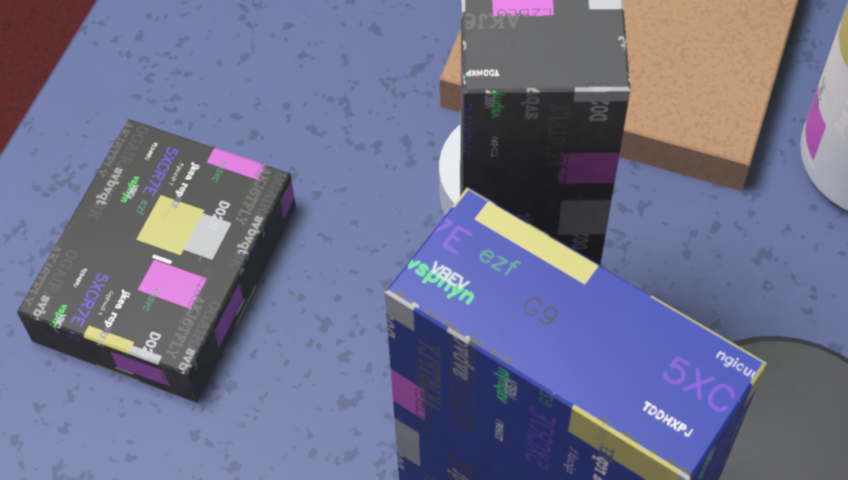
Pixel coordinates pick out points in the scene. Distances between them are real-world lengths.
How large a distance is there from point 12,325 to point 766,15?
31.8cm

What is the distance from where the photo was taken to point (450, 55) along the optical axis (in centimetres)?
63.9

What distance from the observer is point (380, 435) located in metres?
0.583

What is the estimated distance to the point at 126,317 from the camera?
0.578 meters

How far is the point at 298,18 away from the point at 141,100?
7.4 centimetres

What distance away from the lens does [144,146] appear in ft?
2.012

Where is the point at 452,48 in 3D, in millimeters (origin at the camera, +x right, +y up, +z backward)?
(11, 76, -641)

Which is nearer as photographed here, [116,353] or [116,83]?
[116,353]

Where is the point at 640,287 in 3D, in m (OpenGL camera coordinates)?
(0.082, -0.018, -0.611)

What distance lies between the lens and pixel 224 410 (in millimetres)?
589

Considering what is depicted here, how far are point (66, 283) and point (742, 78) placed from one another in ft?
0.884

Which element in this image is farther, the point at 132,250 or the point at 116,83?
the point at 116,83

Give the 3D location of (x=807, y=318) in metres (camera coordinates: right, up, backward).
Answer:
(0.143, -0.029, -0.603)

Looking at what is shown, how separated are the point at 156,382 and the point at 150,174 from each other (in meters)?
0.079

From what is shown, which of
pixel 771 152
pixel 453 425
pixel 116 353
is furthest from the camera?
pixel 771 152

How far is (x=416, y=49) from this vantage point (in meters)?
0.666

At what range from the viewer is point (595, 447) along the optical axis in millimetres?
410

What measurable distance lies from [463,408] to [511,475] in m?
0.031

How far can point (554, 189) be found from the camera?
0.471 metres

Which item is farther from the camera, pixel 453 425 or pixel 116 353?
pixel 116 353

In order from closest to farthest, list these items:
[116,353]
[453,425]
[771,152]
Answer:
[453,425], [116,353], [771,152]

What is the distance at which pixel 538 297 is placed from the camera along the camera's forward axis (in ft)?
1.360

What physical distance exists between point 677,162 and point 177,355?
0.677 feet
